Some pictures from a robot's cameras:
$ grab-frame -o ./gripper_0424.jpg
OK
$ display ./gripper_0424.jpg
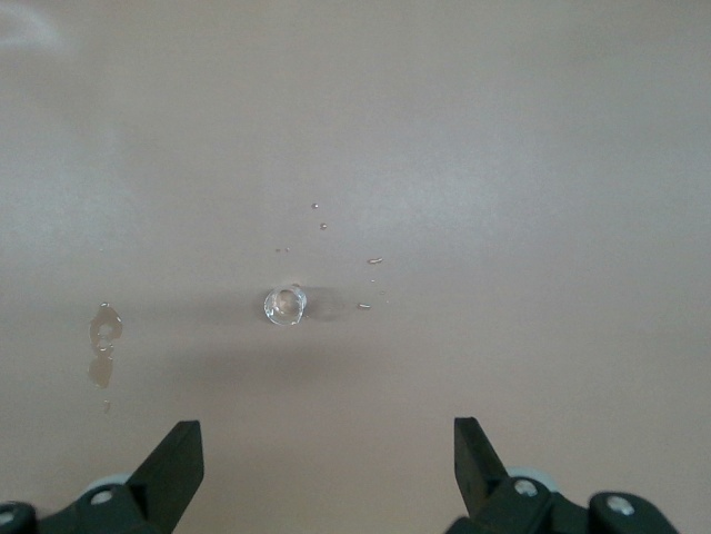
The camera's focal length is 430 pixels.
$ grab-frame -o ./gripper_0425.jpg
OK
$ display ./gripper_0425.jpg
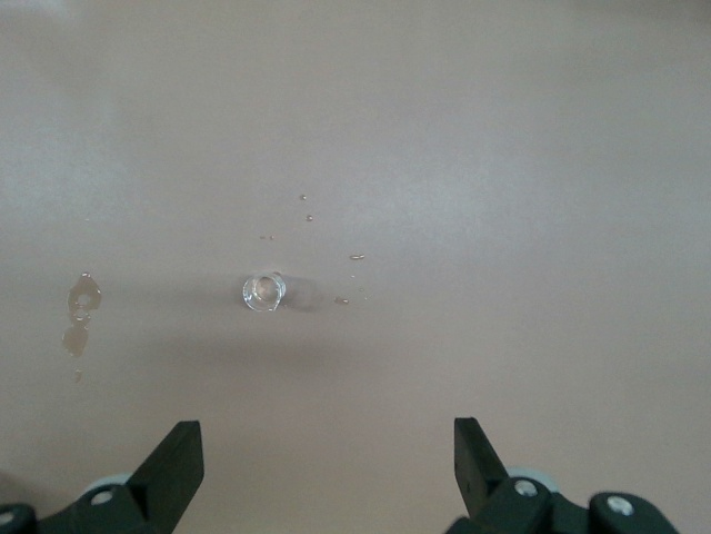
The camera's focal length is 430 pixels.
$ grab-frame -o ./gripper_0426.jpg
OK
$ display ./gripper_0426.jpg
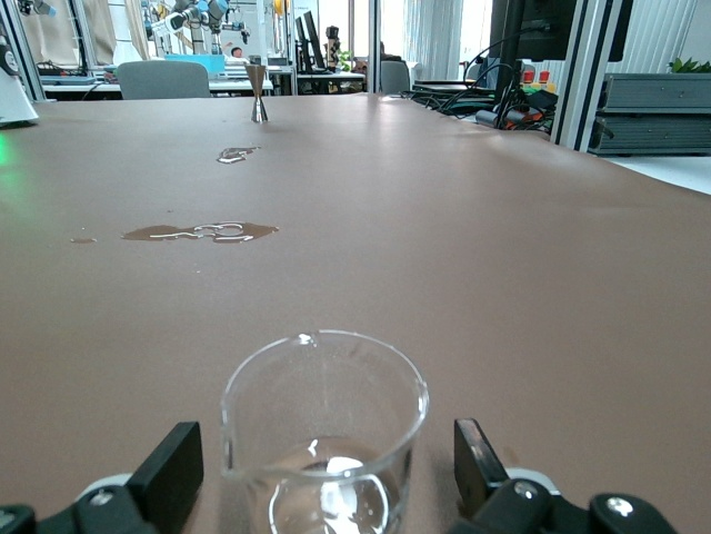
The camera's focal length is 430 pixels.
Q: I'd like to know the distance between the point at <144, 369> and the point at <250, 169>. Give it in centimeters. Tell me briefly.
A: 39.9 cm
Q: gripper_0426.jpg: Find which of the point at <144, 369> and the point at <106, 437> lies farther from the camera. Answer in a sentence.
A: The farther one is the point at <144, 369>.
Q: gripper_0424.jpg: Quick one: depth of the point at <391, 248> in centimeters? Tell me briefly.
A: Estimated at 61.6 cm.
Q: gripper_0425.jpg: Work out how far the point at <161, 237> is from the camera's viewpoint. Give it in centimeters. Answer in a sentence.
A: That's 61.8 cm.
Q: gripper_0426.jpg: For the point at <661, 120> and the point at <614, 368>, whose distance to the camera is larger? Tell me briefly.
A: the point at <661, 120>
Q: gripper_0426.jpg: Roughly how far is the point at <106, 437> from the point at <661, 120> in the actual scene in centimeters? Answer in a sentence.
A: That's roughly 83.5 cm.
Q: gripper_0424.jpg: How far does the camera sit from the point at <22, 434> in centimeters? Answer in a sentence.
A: I'd say 63.0 cm.
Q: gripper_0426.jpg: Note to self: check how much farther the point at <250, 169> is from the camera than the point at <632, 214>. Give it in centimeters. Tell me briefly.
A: About 15.4 cm further away.
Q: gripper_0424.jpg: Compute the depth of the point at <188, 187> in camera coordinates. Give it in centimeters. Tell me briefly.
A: About 60.6 cm.
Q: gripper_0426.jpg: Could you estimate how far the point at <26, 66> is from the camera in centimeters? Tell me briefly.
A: Maybe 137.0 cm.
